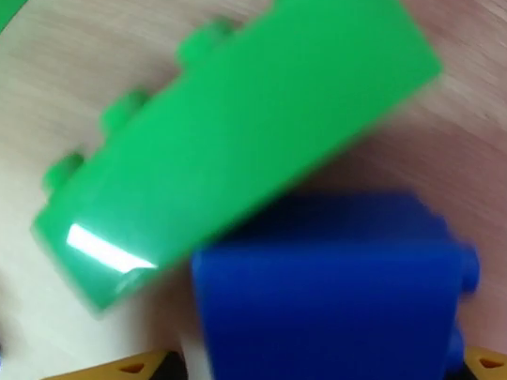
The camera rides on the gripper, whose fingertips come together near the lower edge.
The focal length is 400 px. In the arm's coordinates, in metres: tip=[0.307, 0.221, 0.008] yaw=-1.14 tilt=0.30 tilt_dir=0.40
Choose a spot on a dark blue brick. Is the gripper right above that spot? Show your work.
Dark blue brick: at (330, 302)
Where the gripper would land: (314, 368)
Gap right in the image ≈ 0.001 m
Gap up in the image ≈ 0.037 m
Image right, in the arm's axes = (cos(yaw), sin(yaw)) = (cos(-1.14), sin(-1.14)) = (0.418, -0.909)
Image up, in the arm's axes = (-sin(yaw), cos(yaw)) = (0.909, 0.418)
Move = gap right · image right + gap up · image up = 0.001 · (0.418, -0.909) + 0.037 · (0.909, 0.418) = (0.034, 0.015) m
New position = tip + move = (0.307, 0.221) + (0.034, 0.015) = (0.341, 0.236) m
Distance to move = √(0.034² + 0.015²) = 0.037 m
Lined up (within 0.02 m)? 0.037 ≥ 0.02, so no
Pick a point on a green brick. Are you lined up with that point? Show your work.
Green brick: at (238, 162)
Where the gripper would land: (314, 368)
Gap right in the image ≈ -0.011 m
Gap up in the image ≈ 0.058 m
Image right, in the arm's axes = (cos(yaw), sin(yaw)) = (cos(-1.14), sin(-1.14)) = (0.418, -0.909)
Image up, in the arm's axes = (-sin(yaw), cos(yaw)) = (0.909, 0.418)
Move = gap right · image right + gap up · image up = -0.011 · (0.418, -0.909) + 0.058 · (0.909, 0.418) = (0.048, 0.034) m
New position = tip + move = (0.307, 0.221) + (0.048, 0.034) = (0.355, 0.255) m
Distance to move = √(0.048² + 0.034²) = 0.059 m
Lined up (within 0.02 m)? 0.059 ≥ 0.02, so no
